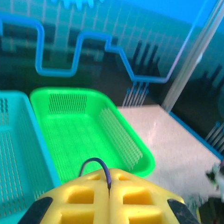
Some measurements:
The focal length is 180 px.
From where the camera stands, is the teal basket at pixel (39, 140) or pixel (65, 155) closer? It looks like the teal basket at pixel (39, 140) is nearer.
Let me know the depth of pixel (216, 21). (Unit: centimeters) It's about 74 centimeters away.
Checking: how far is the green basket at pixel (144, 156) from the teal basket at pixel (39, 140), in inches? Estimated: 10 inches.
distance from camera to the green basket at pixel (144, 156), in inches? I'd estimate 19 inches.
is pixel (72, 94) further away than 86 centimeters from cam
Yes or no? no
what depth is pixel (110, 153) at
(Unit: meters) I'd estimate 0.56 meters.
